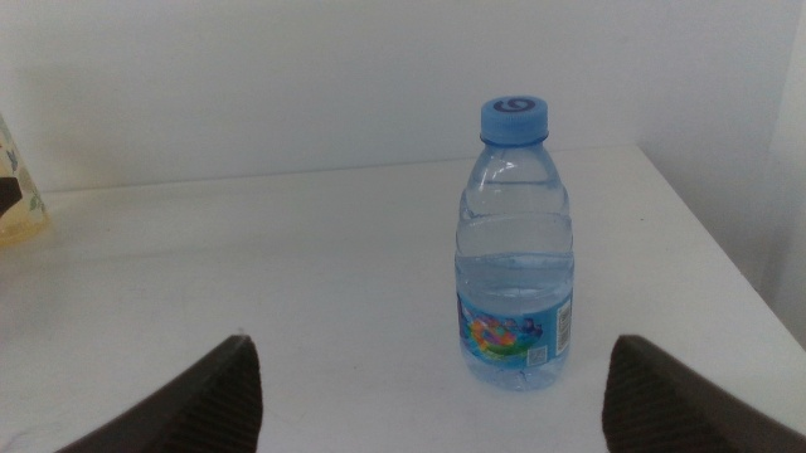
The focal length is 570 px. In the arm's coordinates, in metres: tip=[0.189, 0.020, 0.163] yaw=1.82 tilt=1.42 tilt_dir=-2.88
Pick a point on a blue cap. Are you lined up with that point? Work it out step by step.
Blue cap: at (513, 113)
Where the gripper would land if lowered straight down: below the picture
Offset right in the picture: about 0.041 m
Offset up in the picture: about 0.156 m
Picture right, in the arm's axes = (cos(yaw), sin(yaw)) = (cos(1.82), sin(1.82)) = (-0.247, 0.969)
Picture up, in the arm's axes = (-sin(yaw), cos(yaw)) = (-0.969, -0.247)
Move = offset right * picture right + offset up * picture up = 0.041 * (-0.247, 0.969) + 0.156 * (-0.969, -0.247) = (-0.161, 0.001) m
New position = tip + move = (0.189, 0.020) + (-0.161, 0.001) = (0.028, 0.021) m
Distance to move = sqrt((-0.161)^2 + 0.001^2) = 0.161 m
Lined up (within 0.02 m)? 0.161 >= 0.02, so no
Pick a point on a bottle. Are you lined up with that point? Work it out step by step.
Bottle: at (513, 228)
Where the gripper would land if lowered straight down: below the picture
Offset right in the picture: about 0.043 m
Offset up in the picture: about 0.155 m
Picture right, in the arm's axes = (cos(yaw), sin(yaw)) = (cos(1.82), sin(1.82)) = (-0.247, 0.969)
Picture up, in the arm's axes = (-sin(yaw), cos(yaw)) = (-0.969, -0.247)
Move = offset right * picture right + offset up * picture up = 0.043 * (-0.247, 0.969) + 0.155 * (-0.969, -0.247) = (-0.161, 0.003) m
New position = tip + move = (0.189, 0.020) + (-0.161, 0.003) = (0.028, 0.023) m
Distance to move = sqrt((-0.161)^2 + 0.003^2) = 0.161 m
Lined up (within 0.02 m)? 0.161 >= 0.02, so no
